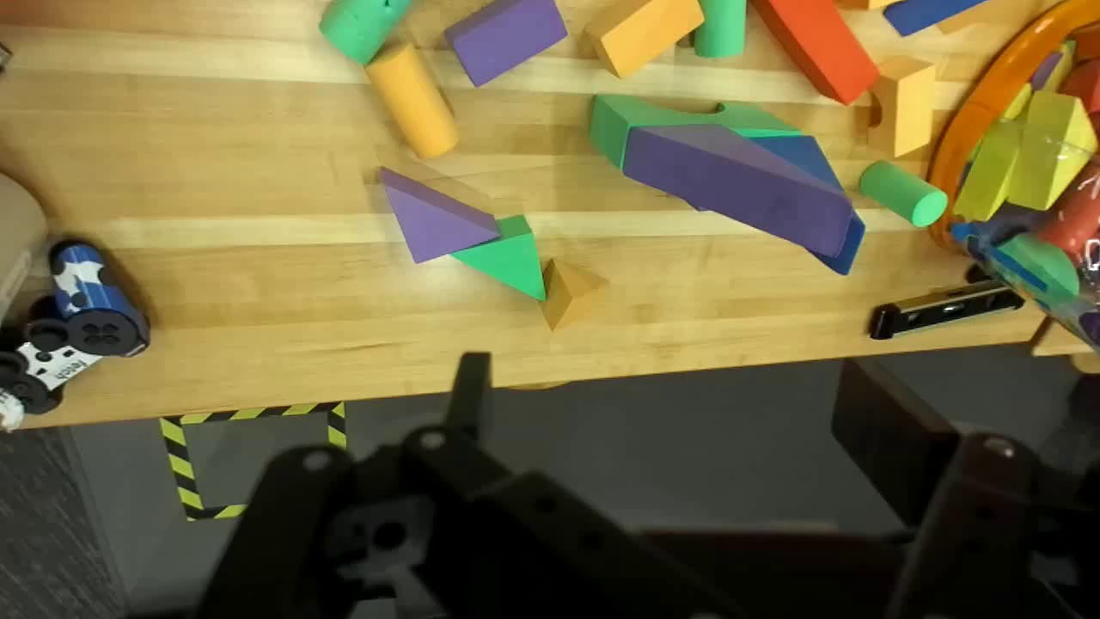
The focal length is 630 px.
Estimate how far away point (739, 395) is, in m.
2.107
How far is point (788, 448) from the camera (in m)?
2.341
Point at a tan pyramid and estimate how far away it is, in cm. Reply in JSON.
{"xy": [567, 292], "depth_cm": 53.8}
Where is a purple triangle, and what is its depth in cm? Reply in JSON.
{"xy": [433, 215], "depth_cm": 49.5}
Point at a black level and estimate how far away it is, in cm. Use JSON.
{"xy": [945, 309], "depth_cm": 74.6}
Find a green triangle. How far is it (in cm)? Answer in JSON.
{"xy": [510, 259], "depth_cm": 53.1}
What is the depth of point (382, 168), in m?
0.493
